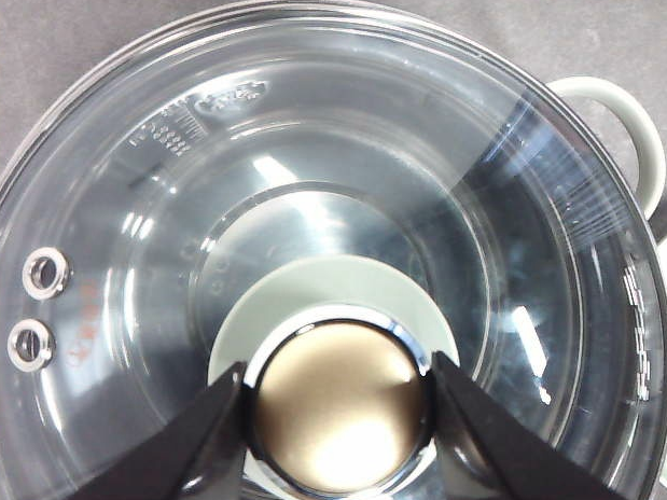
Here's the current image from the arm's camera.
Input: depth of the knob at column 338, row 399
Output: 0.104 m.
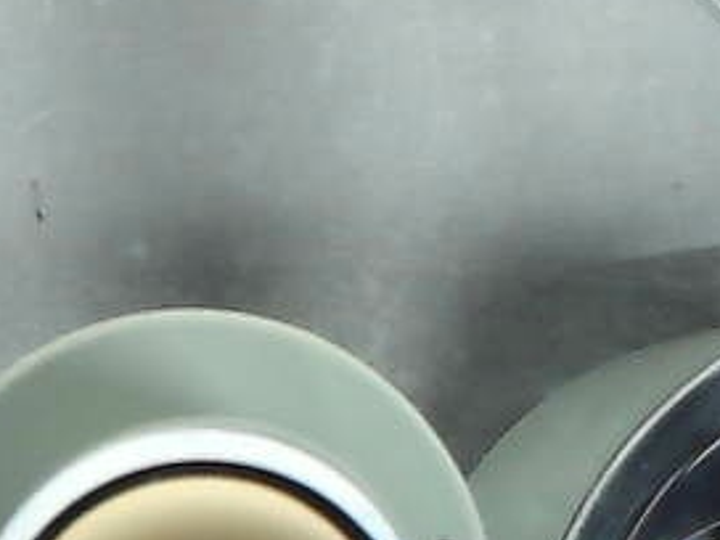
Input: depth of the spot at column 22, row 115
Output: 0.430 m.
